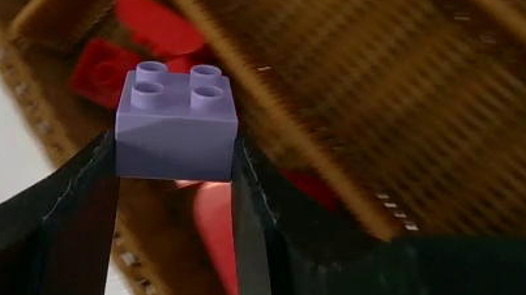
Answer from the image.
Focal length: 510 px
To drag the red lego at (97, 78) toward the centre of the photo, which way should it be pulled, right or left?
right
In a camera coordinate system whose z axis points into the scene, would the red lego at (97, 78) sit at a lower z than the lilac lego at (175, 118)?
no
